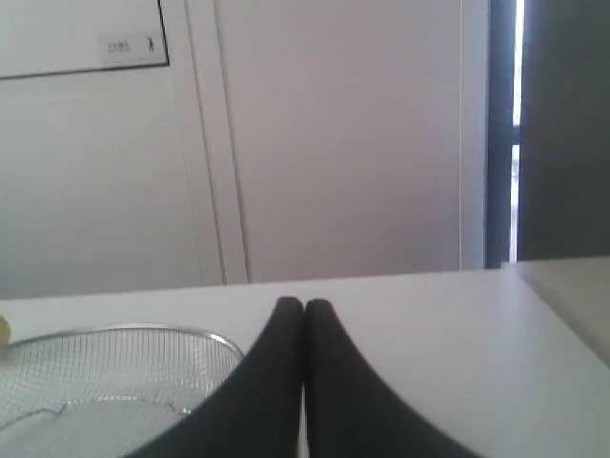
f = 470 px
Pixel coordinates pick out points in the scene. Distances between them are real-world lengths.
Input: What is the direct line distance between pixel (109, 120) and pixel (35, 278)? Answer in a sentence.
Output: Taking depth into account, pixel (109, 120) and pixel (35, 278) are 0.434 m apart.
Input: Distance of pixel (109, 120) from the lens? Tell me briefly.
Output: The camera depth at pixel (109, 120) is 1.039 m.
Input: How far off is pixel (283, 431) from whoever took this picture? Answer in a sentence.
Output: The estimated depth of pixel (283, 431) from the camera is 0.066 m.
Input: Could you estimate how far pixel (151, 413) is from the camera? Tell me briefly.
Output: Pixel (151, 413) appears at a camera distance of 0.474 m.
